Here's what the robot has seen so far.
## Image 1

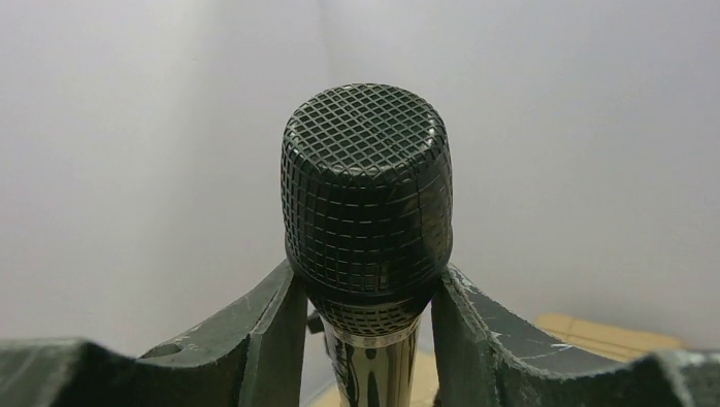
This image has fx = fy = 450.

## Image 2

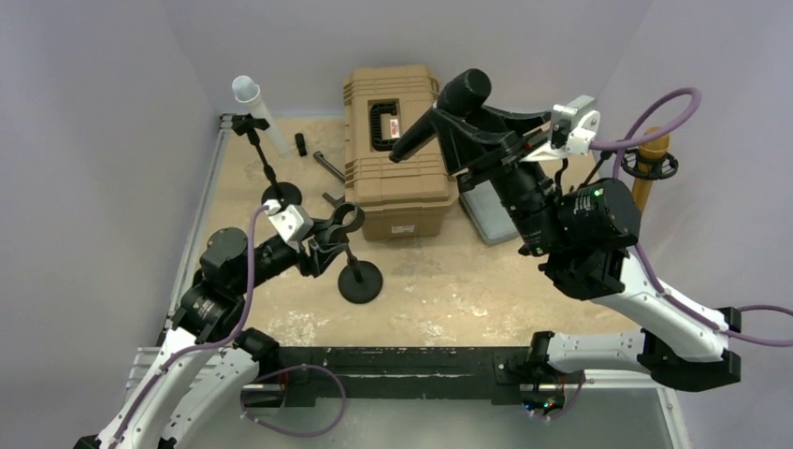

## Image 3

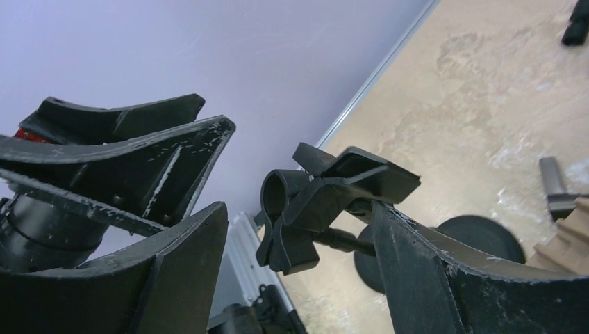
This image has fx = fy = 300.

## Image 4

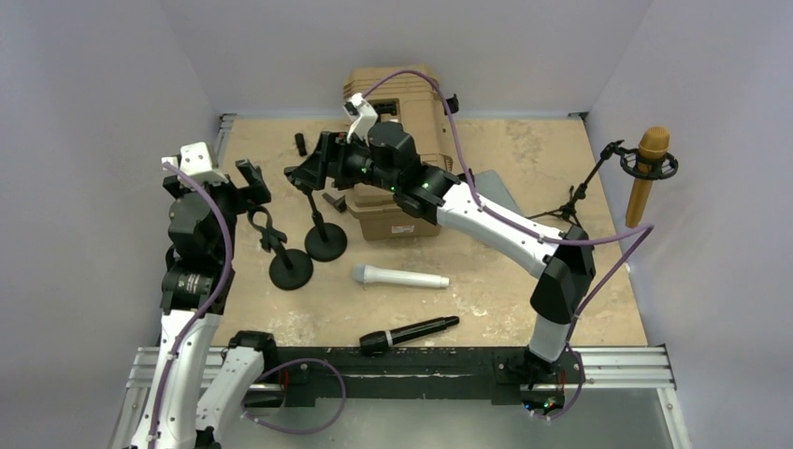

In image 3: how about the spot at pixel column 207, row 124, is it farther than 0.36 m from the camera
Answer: nope
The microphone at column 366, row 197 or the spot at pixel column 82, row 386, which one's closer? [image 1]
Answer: spot at pixel column 82, row 386
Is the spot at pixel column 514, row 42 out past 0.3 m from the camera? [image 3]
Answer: yep
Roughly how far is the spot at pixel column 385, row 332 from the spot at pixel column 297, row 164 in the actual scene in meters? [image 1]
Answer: 0.05
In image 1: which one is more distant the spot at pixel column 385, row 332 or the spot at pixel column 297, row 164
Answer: spot at pixel column 385, row 332
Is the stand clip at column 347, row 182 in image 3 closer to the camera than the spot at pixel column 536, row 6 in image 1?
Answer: yep
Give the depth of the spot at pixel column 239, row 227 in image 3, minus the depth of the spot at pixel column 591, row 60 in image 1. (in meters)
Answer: 0.10
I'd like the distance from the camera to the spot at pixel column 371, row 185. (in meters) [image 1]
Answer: 0.09
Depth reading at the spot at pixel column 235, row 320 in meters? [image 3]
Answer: 0.43
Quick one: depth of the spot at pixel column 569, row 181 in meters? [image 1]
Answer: 0.68
